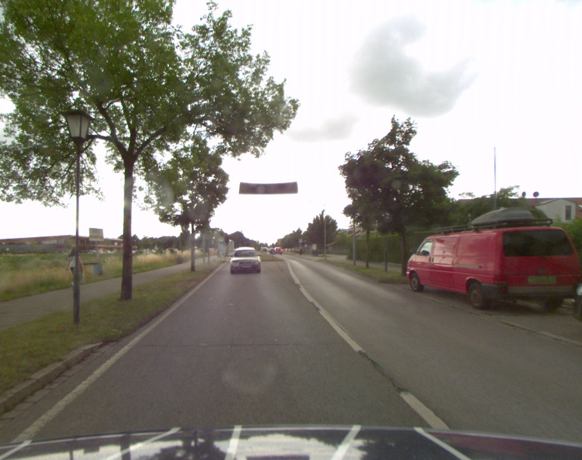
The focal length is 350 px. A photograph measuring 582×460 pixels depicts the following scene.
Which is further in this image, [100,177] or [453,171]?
[453,171]

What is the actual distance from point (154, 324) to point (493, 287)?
24.3 ft

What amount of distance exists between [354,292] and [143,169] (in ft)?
28.8

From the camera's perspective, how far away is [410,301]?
11329 millimetres

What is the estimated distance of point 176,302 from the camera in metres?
10.1

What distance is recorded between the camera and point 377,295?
12583mm

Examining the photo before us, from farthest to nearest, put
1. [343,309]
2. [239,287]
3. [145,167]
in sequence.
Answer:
[239,287]
[145,167]
[343,309]

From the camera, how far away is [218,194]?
19.0m

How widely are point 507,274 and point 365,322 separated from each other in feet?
10.3

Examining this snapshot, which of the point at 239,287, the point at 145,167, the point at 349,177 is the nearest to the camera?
the point at 145,167

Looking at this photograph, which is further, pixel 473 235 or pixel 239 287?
pixel 239 287

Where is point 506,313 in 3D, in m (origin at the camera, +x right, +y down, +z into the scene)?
(5.24, 2.09, 9.55)

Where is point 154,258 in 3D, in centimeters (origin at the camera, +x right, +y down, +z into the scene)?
(-1143, 238, 2769)

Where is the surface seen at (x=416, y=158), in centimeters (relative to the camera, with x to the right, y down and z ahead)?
(501, -293, 1569)

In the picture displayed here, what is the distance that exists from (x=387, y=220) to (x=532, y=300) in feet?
26.7

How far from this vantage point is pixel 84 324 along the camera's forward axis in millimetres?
6806

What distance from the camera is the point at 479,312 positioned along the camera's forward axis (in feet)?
28.9

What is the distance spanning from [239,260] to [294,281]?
5025 mm

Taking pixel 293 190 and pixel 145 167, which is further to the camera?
pixel 293 190

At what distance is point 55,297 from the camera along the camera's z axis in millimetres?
11143

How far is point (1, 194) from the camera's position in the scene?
8.61 metres

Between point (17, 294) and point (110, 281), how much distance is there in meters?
6.06

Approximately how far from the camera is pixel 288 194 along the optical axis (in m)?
26.8
